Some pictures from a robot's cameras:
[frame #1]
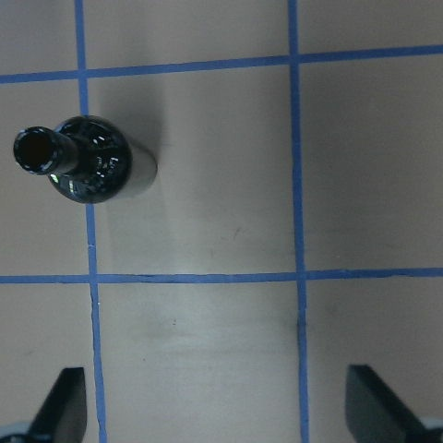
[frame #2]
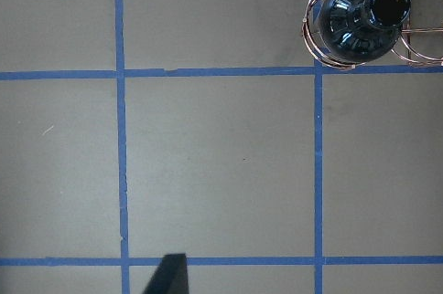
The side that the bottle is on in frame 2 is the right.
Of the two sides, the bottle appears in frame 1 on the left.
